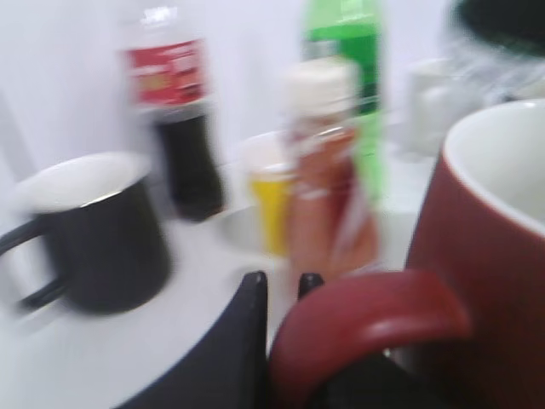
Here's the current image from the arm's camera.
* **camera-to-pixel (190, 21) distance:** 0.42 metres
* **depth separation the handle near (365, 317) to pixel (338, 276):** 0.14 metres
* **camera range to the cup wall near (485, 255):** 0.07 metres
